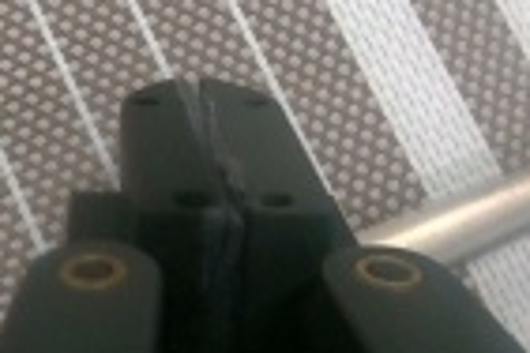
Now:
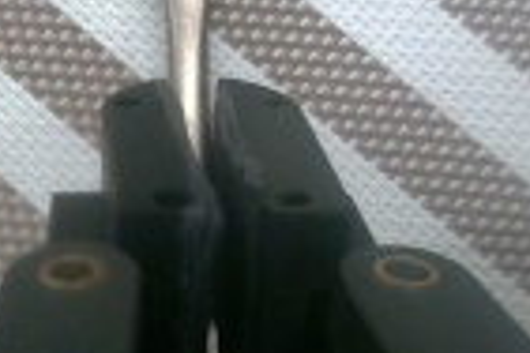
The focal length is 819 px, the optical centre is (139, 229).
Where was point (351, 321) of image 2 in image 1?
on the gripper
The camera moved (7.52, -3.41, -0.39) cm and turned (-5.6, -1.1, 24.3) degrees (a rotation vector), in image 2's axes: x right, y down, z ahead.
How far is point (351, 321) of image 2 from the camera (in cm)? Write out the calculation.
In image 1: it moves with the camera, so can't triangulate
Depth by eye ≈ 7.4 cm
